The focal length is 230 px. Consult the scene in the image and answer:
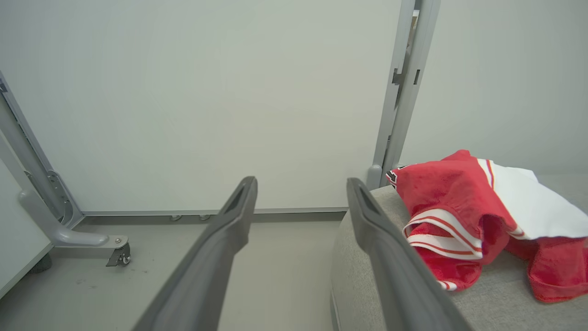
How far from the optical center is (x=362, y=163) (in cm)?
66.2

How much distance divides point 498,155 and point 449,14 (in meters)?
0.440

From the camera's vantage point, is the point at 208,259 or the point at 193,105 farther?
the point at 193,105

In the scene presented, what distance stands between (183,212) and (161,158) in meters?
0.202

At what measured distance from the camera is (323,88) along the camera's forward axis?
1.833 feet

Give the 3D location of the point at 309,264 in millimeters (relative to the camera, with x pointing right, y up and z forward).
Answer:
(44, -285, 643)

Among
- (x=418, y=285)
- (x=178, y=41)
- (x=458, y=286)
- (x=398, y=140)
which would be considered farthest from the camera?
(x=398, y=140)

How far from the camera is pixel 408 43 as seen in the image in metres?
0.523

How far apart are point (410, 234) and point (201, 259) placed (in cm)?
24.6

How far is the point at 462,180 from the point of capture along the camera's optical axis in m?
0.209

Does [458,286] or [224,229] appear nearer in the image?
[224,229]

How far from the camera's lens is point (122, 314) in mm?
521

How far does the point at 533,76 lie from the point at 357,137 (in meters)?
0.472

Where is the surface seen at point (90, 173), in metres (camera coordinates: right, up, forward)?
(-0.605, -0.025, 0.650)

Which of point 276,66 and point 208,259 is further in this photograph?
point 276,66

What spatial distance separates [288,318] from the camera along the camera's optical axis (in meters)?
0.516

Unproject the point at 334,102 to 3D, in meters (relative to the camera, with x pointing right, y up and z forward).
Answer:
(0.103, 0.159, 0.576)

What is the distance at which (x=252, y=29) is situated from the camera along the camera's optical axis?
492 millimetres

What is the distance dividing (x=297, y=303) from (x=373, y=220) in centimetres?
56.2

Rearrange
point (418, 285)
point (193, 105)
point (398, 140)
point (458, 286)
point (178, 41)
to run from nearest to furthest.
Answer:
point (418, 285) < point (458, 286) < point (178, 41) < point (193, 105) < point (398, 140)

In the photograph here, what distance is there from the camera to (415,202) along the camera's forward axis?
274 millimetres

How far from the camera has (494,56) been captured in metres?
0.526

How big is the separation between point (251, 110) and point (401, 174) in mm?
408
